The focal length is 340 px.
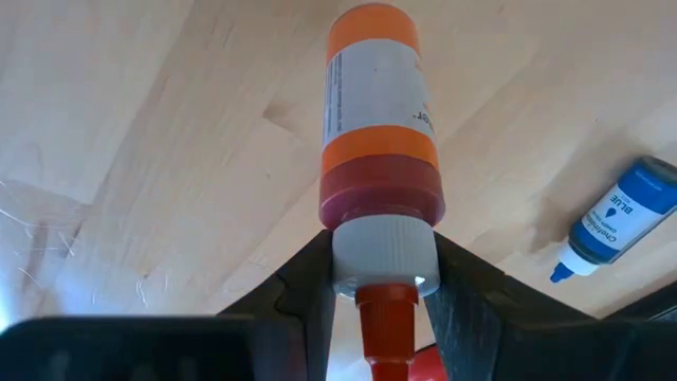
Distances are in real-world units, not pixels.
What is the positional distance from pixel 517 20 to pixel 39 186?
24.7 centimetres

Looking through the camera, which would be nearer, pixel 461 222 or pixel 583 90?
pixel 583 90

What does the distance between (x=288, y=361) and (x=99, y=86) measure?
0.14 meters

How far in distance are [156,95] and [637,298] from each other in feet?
1.70

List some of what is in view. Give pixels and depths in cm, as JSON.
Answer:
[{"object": "orange-and-red food coloring bottle", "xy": [377, 126], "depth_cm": 9.4}]

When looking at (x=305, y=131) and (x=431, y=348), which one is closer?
(x=305, y=131)

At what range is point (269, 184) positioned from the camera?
19.5 cm

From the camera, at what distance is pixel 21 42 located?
0.428ft

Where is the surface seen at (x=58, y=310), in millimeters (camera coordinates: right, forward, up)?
(-194, 236, -84)

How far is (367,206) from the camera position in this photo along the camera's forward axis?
0.289 feet

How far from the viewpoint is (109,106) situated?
0.15 metres

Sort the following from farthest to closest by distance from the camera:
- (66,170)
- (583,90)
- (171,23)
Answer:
1. (583,90)
2. (66,170)
3. (171,23)

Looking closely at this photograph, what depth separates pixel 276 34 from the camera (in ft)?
0.47

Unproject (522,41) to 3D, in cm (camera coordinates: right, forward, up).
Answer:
(8.9, 16.4, 7.2)

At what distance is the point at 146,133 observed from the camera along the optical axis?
6.41 inches

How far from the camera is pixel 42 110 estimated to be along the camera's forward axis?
148mm

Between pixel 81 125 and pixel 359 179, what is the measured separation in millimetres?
142

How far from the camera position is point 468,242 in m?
0.27
